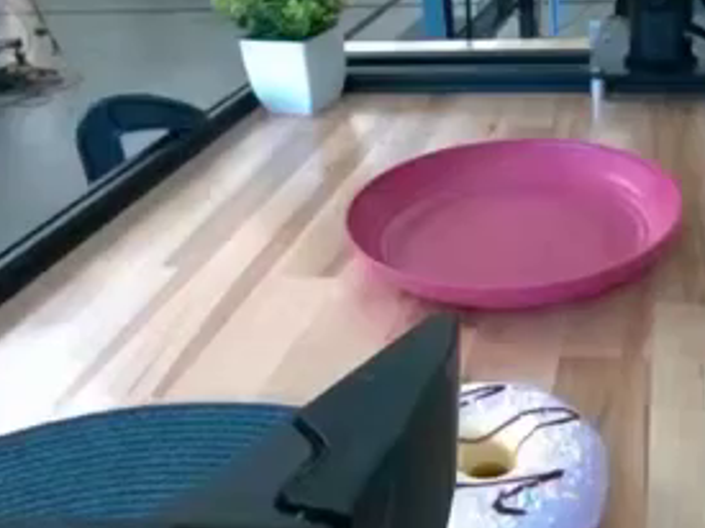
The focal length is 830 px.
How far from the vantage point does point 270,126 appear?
0.816 m

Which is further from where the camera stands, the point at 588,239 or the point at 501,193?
the point at 501,193

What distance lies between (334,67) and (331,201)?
0.252 metres

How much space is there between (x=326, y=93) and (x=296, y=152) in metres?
0.125

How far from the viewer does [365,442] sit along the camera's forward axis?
0.238ft

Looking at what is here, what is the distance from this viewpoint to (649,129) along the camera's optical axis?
2.217 feet

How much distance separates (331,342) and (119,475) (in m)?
0.122

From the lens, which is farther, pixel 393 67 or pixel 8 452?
pixel 393 67

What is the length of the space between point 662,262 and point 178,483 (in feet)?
0.947

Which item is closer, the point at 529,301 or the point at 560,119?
the point at 529,301

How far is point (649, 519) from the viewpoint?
1.013ft

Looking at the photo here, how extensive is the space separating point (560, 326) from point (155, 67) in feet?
11.733

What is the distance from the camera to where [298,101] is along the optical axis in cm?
82.8

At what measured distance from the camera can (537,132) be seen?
27.79 inches

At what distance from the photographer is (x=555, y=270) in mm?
477

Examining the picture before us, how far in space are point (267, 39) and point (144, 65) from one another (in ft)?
10.523

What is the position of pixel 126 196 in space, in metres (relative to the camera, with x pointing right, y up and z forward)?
(-0.168, 0.054, 0.684)

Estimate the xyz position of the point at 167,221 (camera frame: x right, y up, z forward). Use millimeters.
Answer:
(-129, 32, 643)

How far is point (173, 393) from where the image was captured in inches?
17.39

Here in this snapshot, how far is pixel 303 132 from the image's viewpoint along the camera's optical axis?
788mm

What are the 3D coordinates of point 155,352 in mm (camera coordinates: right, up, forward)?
(-102, -47, 480)

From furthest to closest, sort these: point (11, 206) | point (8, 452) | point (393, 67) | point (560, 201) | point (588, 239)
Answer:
point (11, 206) > point (393, 67) > point (560, 201) > point (588, 239) > point (8, 452)

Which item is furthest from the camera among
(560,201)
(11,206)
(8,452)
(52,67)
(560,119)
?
(52,67)
